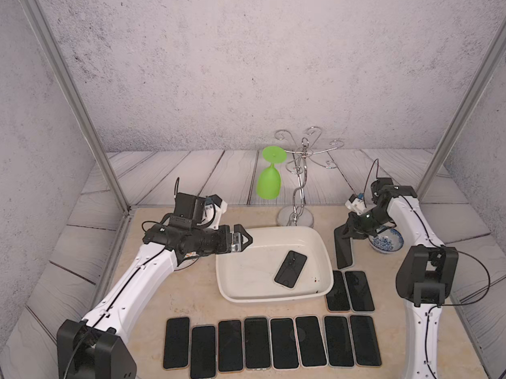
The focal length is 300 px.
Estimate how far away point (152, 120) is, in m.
0.992
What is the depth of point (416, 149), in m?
1.074
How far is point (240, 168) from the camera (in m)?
1.137
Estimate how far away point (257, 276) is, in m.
1.023
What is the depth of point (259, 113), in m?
0.983
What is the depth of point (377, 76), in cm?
89.4
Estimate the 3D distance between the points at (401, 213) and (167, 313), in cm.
72.5
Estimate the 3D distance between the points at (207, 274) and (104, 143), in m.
0.574
